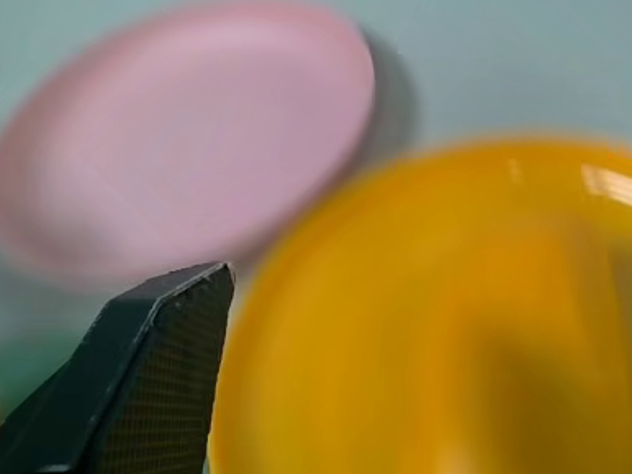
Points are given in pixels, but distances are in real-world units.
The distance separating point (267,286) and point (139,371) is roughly 17.1 cm.
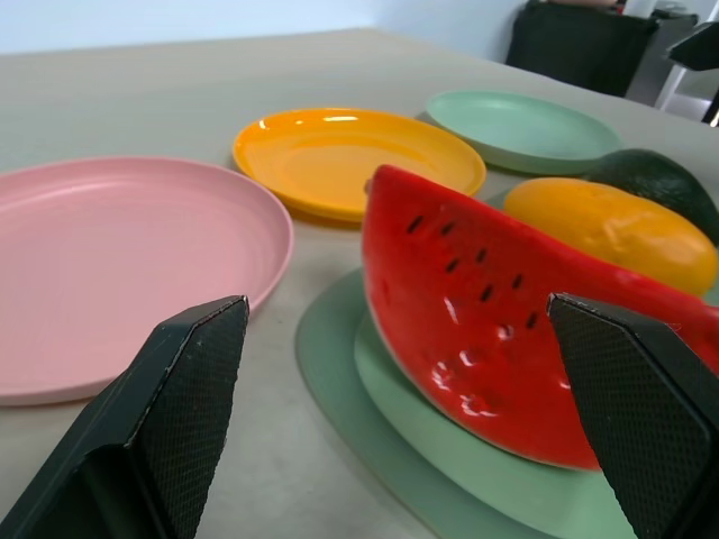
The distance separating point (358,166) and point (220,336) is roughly 29.0 cm.
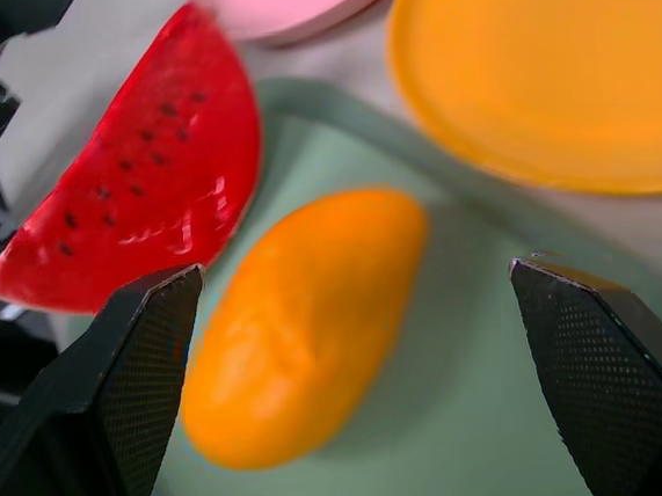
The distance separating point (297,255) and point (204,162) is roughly 9.1 cm.
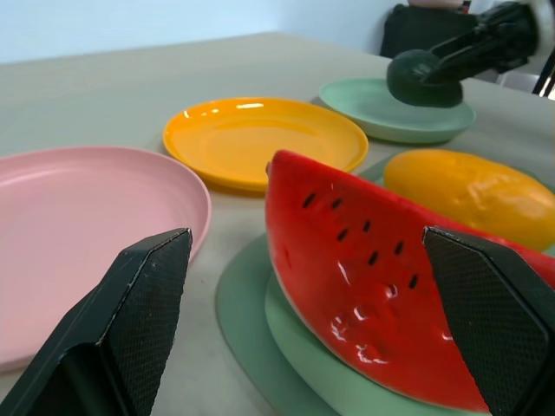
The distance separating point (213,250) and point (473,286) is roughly 16.4 cm.
